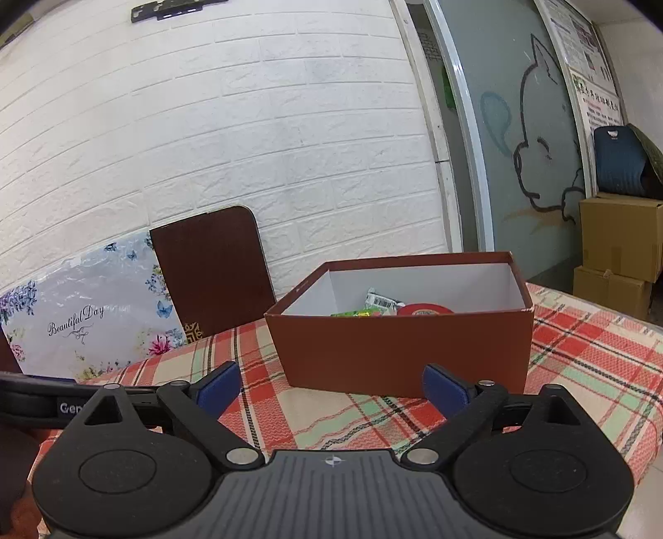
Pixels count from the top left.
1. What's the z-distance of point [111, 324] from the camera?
Approximately 48.3 cm
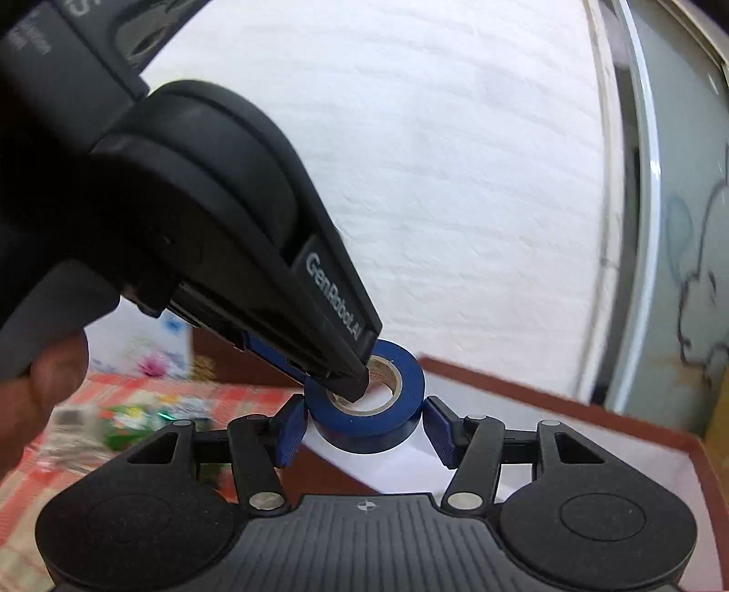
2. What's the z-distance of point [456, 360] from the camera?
Approximately 49.9 cm
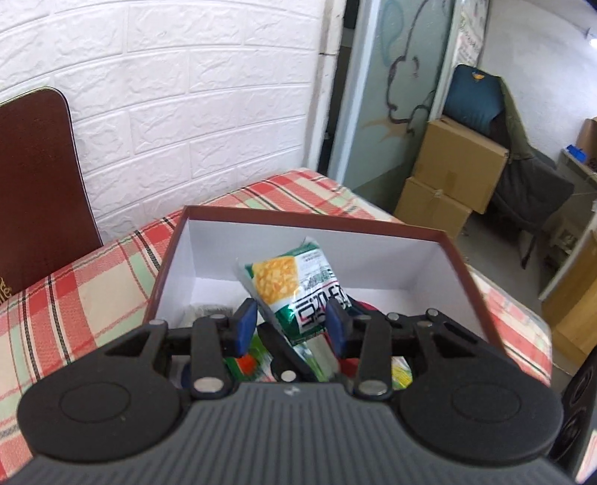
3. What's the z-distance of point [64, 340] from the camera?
Approximately 20.5 cm
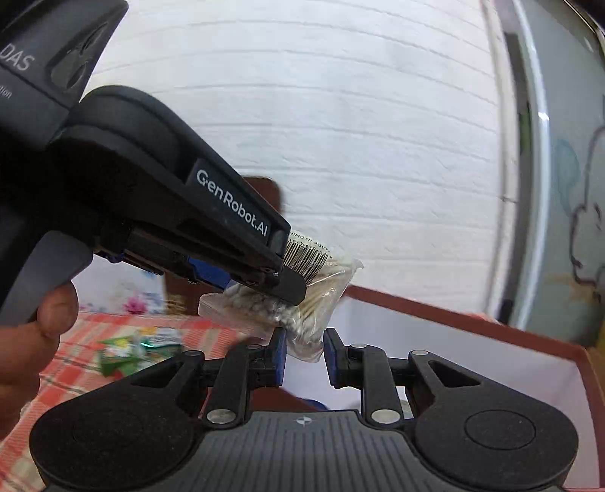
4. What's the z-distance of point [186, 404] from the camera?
Approximately 6.5 cm
